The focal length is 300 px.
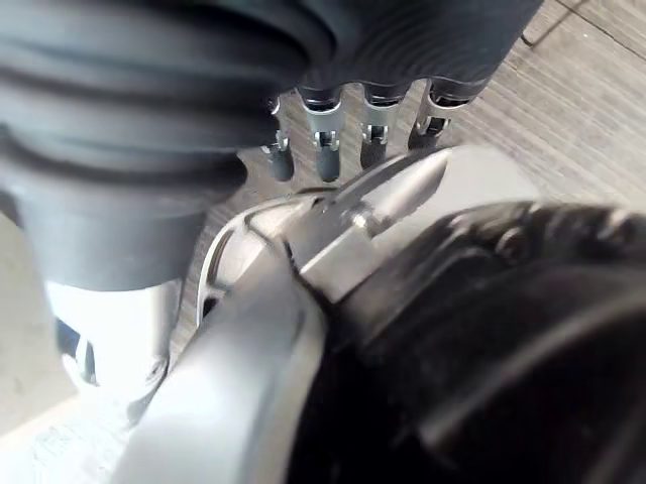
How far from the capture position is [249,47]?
4.6 centimetres

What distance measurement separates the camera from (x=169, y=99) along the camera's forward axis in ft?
0.148

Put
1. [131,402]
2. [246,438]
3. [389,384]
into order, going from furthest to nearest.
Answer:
[131,402], [389,384], [246,438]

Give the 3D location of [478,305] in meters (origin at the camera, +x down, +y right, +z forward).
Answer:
(0.016, 0.050, 0.093)

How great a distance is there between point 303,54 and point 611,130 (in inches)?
35.91

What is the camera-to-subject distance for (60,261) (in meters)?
0.060

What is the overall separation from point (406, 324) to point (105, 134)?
0.247 ft

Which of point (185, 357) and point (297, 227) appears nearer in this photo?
point (185, 357)

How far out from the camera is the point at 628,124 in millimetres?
652

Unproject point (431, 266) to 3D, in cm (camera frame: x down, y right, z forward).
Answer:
(0.3, 3.0, 7.8)

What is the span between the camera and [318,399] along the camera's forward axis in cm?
5.0

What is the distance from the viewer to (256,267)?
78mm

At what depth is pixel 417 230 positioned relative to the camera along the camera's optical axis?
8.7cm

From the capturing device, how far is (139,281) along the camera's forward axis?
0.065 meters

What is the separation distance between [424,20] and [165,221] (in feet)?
0.221

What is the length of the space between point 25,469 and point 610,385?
1.207 meters

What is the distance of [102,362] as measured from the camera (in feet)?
0.258

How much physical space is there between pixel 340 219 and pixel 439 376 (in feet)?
0.170

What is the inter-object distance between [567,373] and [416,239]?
2.04 inches

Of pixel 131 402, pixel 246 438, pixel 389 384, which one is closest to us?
pixel 246 438

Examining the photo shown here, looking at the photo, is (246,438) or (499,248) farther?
(499,248)

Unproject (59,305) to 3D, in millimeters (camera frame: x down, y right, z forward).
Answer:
(12, -58, 68)

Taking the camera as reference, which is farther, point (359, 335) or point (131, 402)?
point (131, 402)
